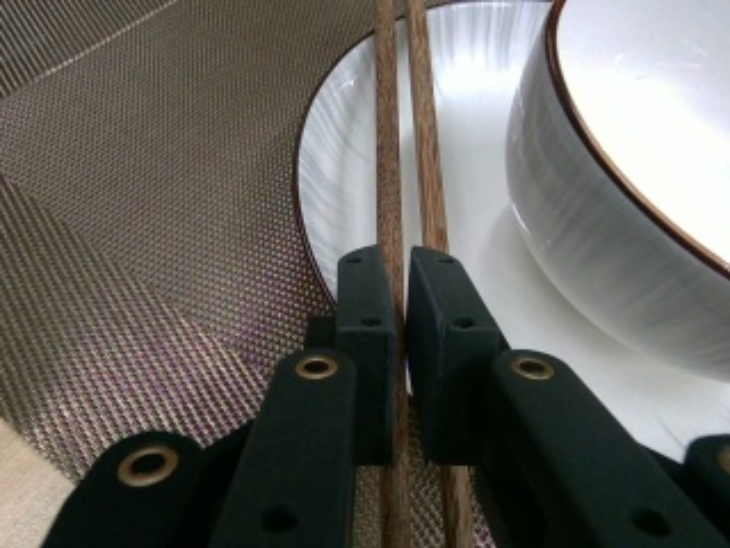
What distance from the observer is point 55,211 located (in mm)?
156

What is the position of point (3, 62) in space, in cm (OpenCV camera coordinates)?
(-13.9, -8.1, 18.4)

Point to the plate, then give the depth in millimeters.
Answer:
(352,172), 161 millimeters

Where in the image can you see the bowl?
[664, 195]

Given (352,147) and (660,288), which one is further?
(352,147)

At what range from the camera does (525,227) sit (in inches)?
4.91

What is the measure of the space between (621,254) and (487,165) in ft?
0.296

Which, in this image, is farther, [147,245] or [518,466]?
[147,245]

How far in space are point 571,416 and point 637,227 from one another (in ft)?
0.143

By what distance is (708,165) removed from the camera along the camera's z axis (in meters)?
0.146

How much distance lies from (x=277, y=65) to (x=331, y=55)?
24 mm

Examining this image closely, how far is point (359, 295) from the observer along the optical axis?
0.290ft

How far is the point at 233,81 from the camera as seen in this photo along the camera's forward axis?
19.5 cm

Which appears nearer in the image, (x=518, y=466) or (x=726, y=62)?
(x=518, y=466)

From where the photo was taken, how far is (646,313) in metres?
0.101

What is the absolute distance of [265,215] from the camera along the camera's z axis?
166 millimetres

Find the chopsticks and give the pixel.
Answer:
[388, 147]

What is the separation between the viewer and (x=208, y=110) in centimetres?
18.6

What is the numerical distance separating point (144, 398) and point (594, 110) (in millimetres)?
155

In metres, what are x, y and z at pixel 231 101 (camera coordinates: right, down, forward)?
(-0.052, -0.067, 0.189)
